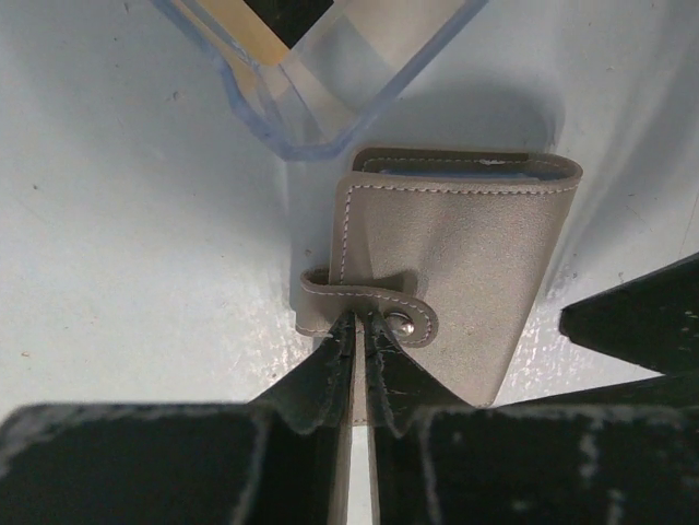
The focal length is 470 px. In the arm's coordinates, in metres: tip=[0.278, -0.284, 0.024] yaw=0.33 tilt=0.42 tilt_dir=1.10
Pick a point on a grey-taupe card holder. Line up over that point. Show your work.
Grey-taupe card holder: at (449, 218)
Going straight down, the gripper lands at: (345, 292)
Offset right in the image ~ 0.027 m
Offset up in the image ~ 0.033 m
Image right, in the arm's axes = (cos(yaw), sin(yaw)) = (cos(0.33), sin(0.33)) = (0.946, 0.324)
Image up, in the arm's axes = (-sin(yaw), cos(yaw)) = (-0.324, 0.946)
Move = offset right * image right + offset up * image up = 0.027 * (0.946, 0.324) + 0.033 * (-0.324, 0.946) = (0.015, 0.040) m
New position = tip + move = (0.278, -0.284) + (0.015, 0.040) = (0.293, -0.244) m
Length of the move = sqrt(0.015**2 + 0.040**2) = 0.043 m
Lined up already (within 0.02 m)? 0.043 >= 0.02, so no
